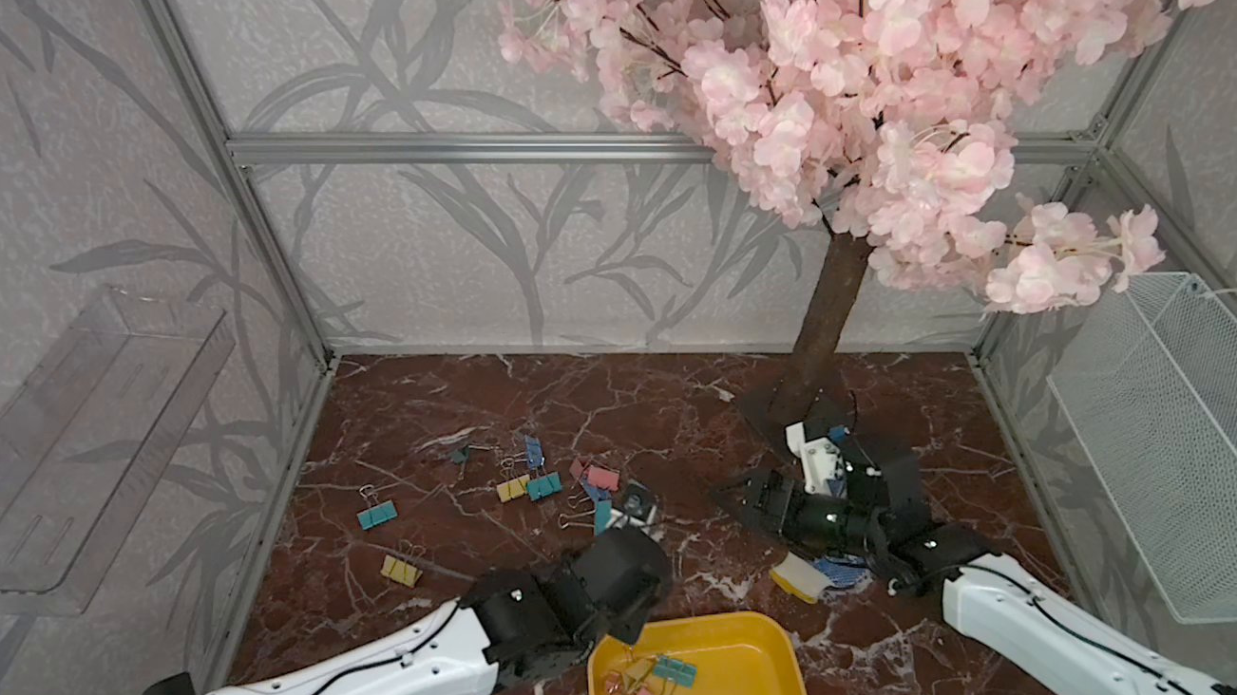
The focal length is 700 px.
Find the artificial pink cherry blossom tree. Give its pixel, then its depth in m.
(837, 37), 0.481 m
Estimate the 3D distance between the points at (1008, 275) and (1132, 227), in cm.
8.4
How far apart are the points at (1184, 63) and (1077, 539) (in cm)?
64.3
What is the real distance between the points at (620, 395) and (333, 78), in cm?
61.1
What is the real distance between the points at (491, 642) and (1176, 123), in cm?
99.4
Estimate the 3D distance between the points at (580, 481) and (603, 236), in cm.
38.5
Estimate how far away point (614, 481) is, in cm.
104.4
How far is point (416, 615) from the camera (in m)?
0.928
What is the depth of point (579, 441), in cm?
111.6
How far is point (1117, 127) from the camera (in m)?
0.924
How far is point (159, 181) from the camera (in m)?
0.859
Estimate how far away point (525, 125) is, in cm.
96.4
